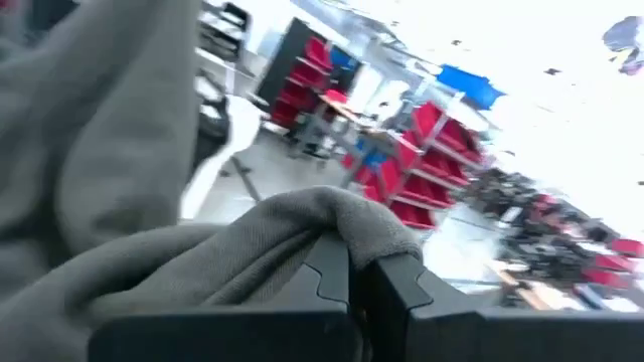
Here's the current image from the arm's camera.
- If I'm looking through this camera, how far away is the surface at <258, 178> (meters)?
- 3.53 m
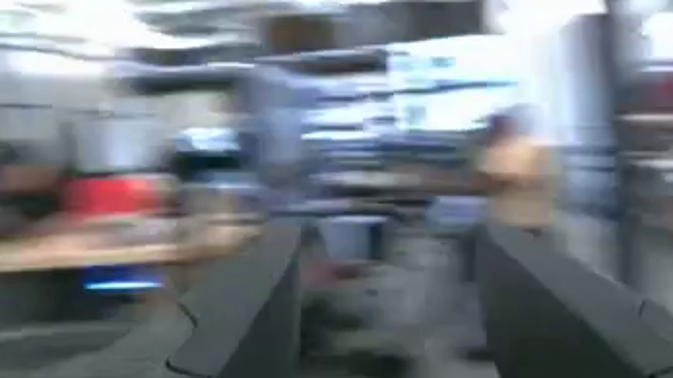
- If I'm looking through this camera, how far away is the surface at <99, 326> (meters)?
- 2.61 m
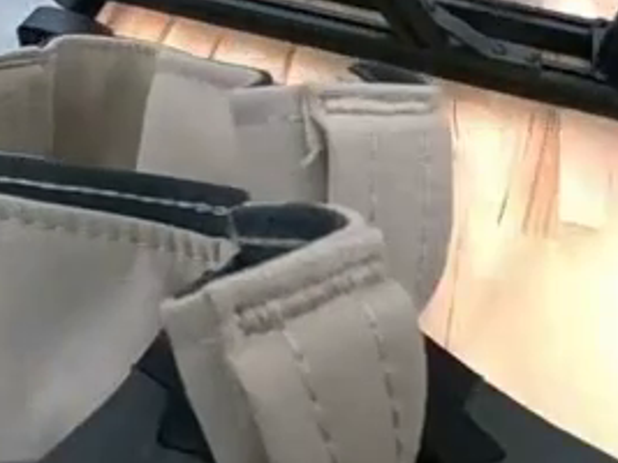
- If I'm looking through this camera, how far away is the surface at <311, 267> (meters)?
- 0.06 m
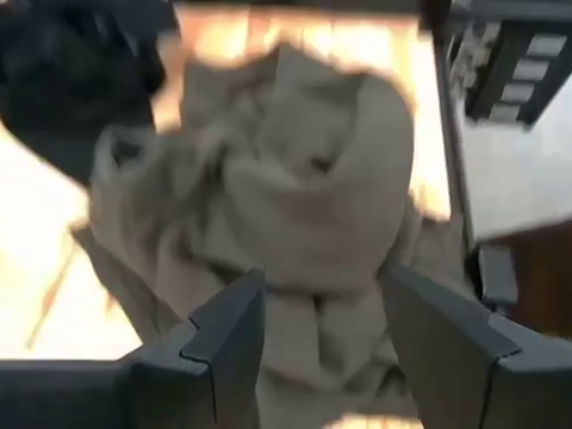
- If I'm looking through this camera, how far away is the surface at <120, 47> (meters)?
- 0.46 m
